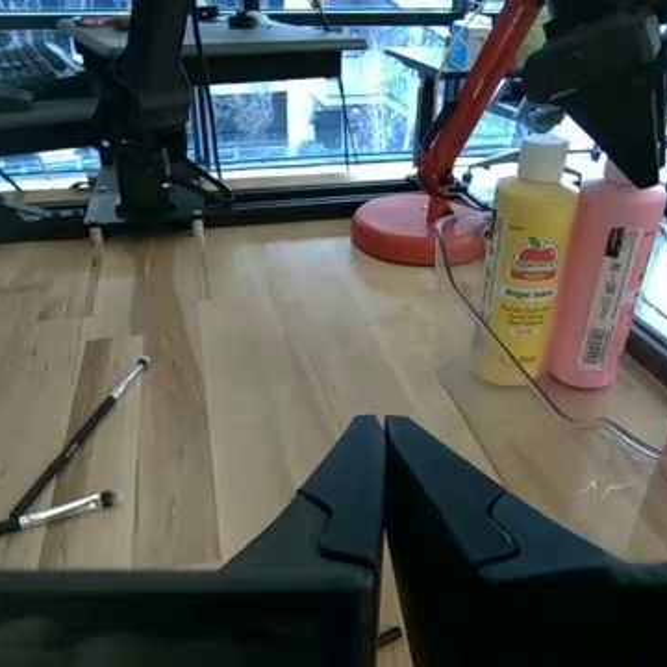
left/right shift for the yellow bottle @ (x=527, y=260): right: 0.109 m
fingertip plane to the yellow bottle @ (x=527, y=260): 0.267 m
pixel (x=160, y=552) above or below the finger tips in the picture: below
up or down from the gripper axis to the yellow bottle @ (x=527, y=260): down
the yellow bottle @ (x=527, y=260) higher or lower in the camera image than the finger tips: higher
